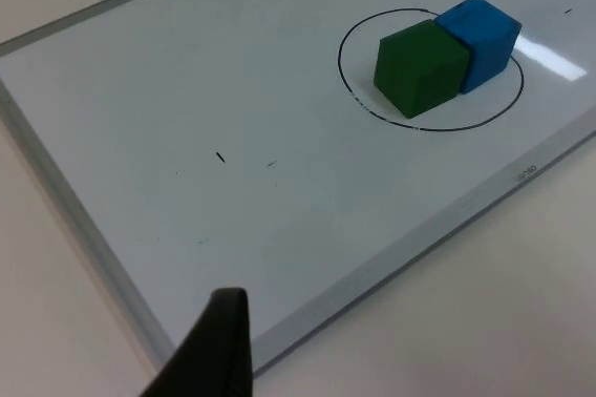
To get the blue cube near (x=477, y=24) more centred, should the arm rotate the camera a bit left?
no
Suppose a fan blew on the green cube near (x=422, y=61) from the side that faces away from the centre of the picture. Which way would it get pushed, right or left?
left
